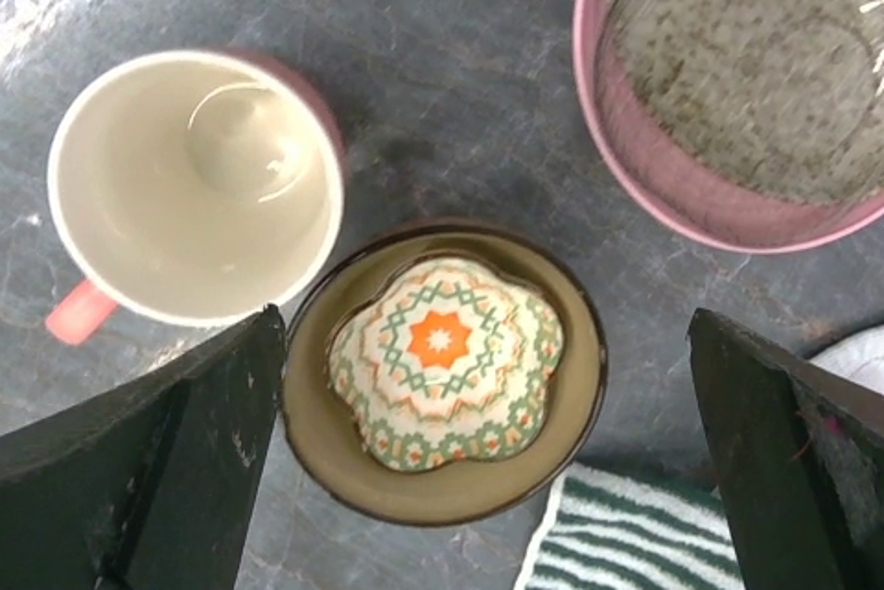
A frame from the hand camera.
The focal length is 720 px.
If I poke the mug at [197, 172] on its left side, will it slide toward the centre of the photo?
yes
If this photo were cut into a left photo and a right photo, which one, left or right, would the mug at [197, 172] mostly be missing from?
right
